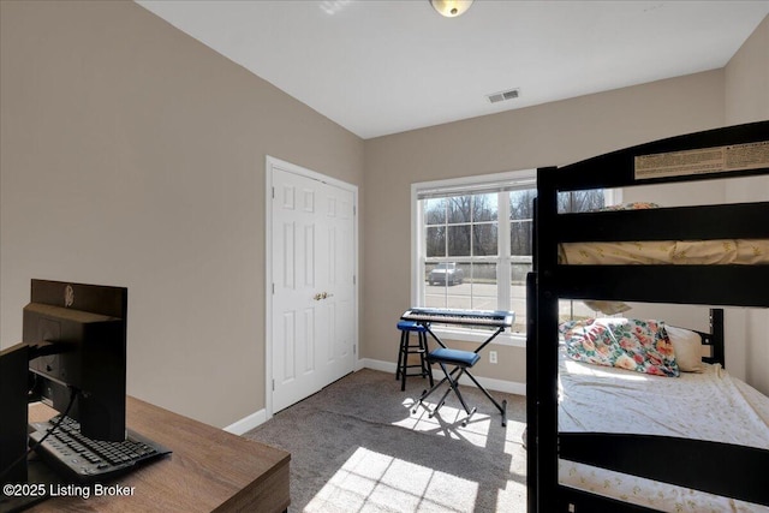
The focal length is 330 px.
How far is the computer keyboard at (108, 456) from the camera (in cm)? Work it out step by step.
Endpoints: (29, 425), (170, 455)
Physical span ~ 39.7 cm
Span in the image = sqrt((170 - 29)**2 + (455 - 425)**2) = 144 px
Depth = focal length * physical span / span in the image = 330 * 39.7 / 144 = 91.0 cm
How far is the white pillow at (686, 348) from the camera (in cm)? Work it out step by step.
Endpoints: (665, 325), (701, 369)
Physical span ~ 41.0 cm
Span in the image = sqrt((701 - 665)**2 + (369 - 325)**2) = 57 px
Depth = focal length * physical span / span in the image = 330 * 41.0 / 57 = 237.4 cm
